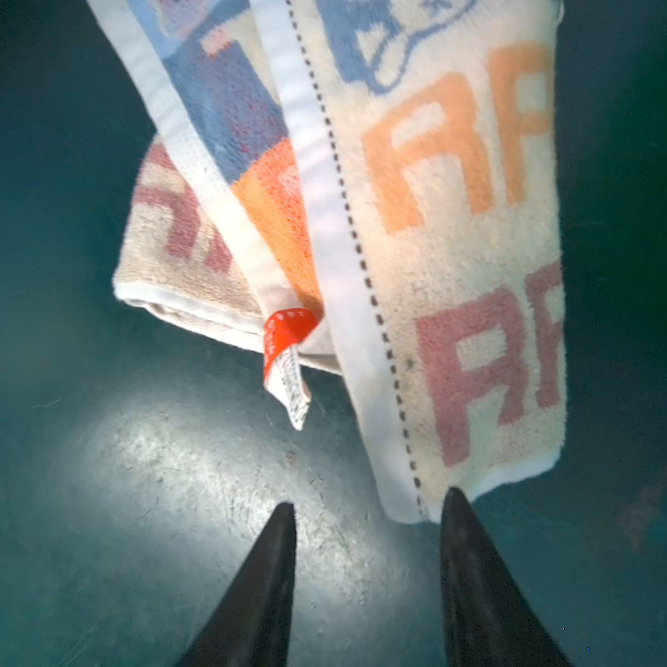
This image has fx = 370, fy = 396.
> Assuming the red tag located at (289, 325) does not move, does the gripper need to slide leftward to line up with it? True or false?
True
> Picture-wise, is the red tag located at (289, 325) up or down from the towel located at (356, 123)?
Down
